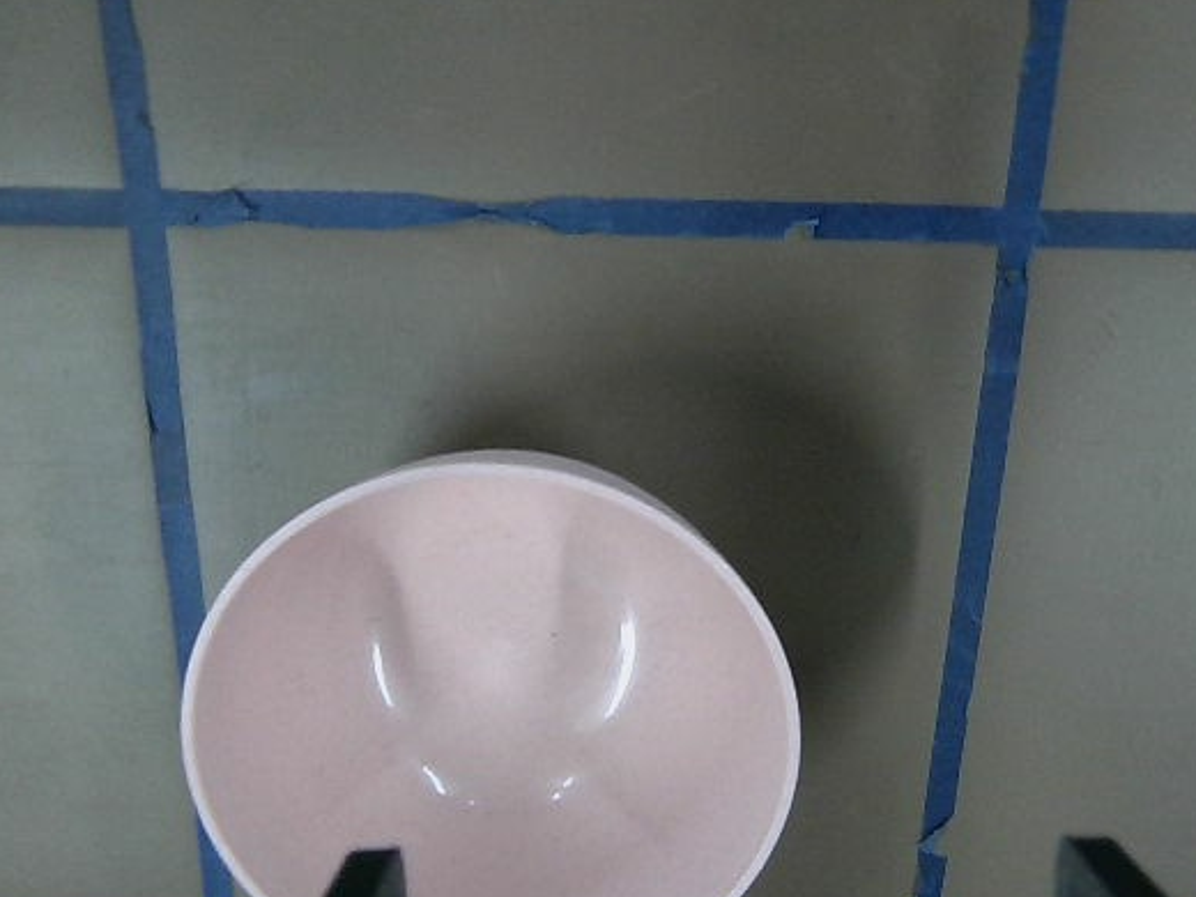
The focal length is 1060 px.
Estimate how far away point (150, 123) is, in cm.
27.4
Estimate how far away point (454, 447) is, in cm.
30.4
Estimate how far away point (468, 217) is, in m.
0.283
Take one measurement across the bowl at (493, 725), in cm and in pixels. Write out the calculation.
Real span ≈ 14.7 cm
Edge pixels: (220, 596), (770, 852)
Span in pixels = √((770 − 220)² + (852 − 596)²) = 607 px
